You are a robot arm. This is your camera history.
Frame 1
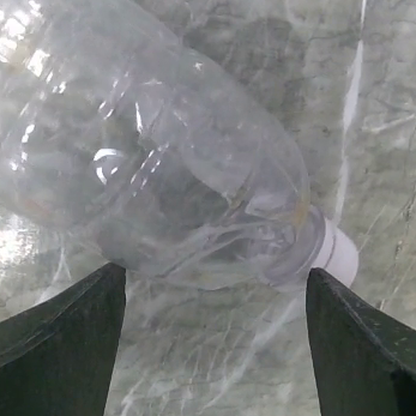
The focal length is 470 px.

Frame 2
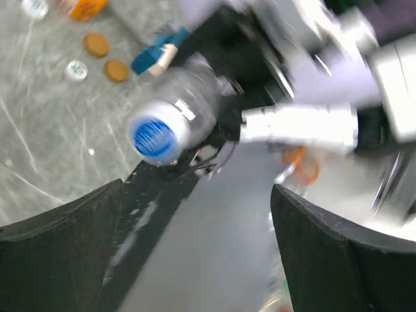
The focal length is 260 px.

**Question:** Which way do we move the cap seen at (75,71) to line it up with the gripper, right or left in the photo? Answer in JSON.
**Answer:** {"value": "right"}

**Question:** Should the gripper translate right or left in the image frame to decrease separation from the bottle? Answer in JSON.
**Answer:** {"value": "left"}

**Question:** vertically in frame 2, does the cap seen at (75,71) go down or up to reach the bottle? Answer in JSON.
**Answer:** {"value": "up"}

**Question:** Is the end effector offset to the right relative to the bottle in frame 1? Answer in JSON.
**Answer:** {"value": true}

